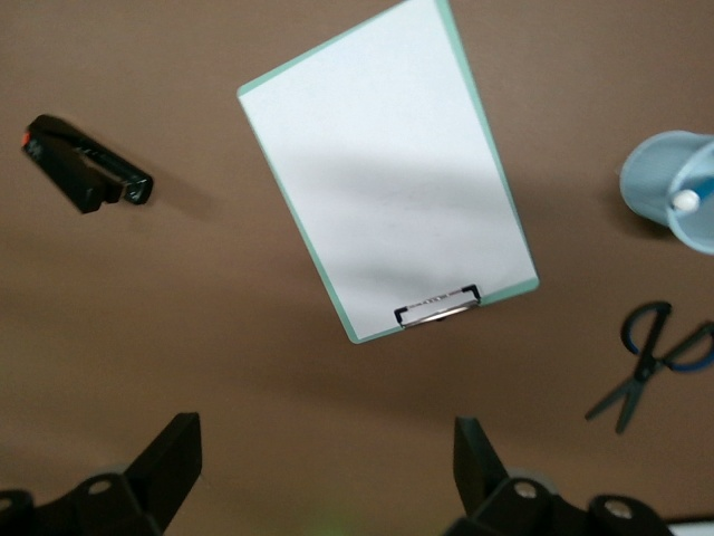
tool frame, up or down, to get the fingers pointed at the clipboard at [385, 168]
up

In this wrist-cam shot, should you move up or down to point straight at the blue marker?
up

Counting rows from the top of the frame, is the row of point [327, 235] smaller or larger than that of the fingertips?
Smaller

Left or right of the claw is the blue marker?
right

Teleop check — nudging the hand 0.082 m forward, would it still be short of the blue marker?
Yep

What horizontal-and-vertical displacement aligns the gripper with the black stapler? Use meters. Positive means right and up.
-0.265, 0.131

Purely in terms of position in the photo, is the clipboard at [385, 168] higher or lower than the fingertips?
Higher

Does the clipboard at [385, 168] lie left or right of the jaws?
right

